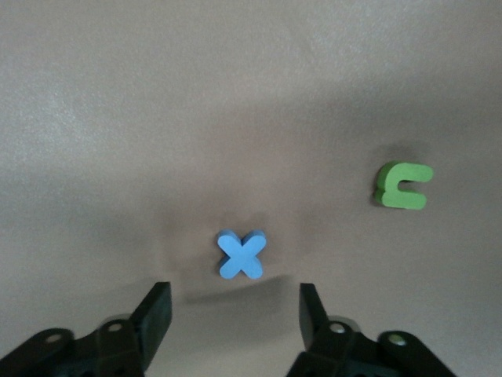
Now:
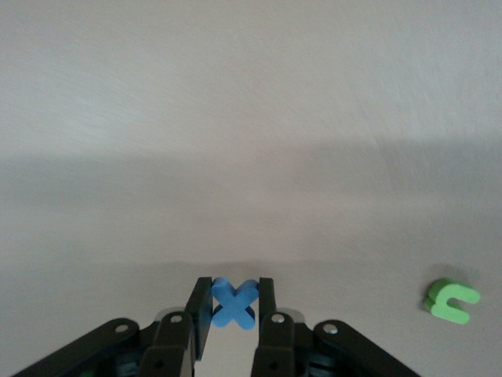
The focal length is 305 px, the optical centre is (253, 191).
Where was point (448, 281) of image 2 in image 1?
[394, 163]
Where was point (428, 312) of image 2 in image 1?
[381, 205]
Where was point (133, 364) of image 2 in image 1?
on the gripper
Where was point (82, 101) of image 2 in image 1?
out of view
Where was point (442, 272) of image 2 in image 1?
[387, 155]
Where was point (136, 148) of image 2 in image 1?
out of view
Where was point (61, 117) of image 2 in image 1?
out of view
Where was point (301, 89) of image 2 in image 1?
out of view
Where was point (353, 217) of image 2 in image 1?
[268, 112]
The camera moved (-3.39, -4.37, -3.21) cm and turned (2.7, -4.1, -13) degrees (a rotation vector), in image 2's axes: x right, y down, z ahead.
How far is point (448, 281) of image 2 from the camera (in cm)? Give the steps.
Same point in image 1: (394, 163)
Lens distortion: small
Without the rotation = (394, 163) rotated by (-2.7, 4.1, 13) degrees = (422, 213)
Disparity in y = 213 - 281 = -68 px
Pixels from centre = 213 - 191 = 22 px
Depth = (focal length × move down - pixels from centre × move ahead) / disparity = (305 × (-4.37) - 22 × (-3.21)) / (-68) = (-1332.85 - (-70.62)) / (-68) = -1262.23 / (-68) = 18.6 cm
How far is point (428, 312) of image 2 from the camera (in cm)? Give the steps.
Same point in image 1: (381, 205)
Lens distortion: small
Without the rotation = (381, 205) rotated by (-2.7, 4.1, 13) degrees = (400, 252)
Disparity in y = 252 - 312 = -60 px
Pixels from centre = 252 - 191 = 61 px
Depth = (focal length × move down - pixels from centre × move ahead) / disparity = (305 × (-4.37) - 61 × (-3.21)) / (-60) = (-1332.85 - (-195.81)) / (-60) = -1137.04 / (-60) = 19.0 cm
